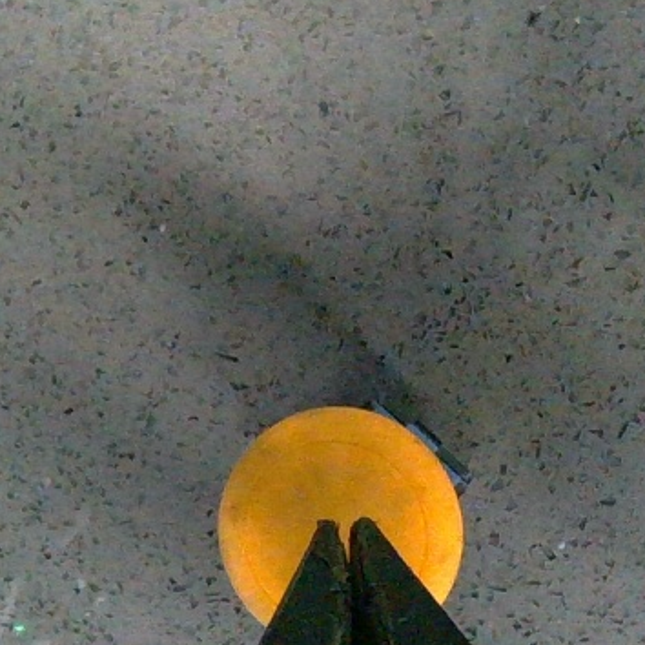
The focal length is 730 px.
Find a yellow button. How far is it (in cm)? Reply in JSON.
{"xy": [337, 465], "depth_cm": 10.7}
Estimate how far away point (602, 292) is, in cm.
16.8
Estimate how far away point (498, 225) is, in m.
0.174
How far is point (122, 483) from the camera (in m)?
0.190
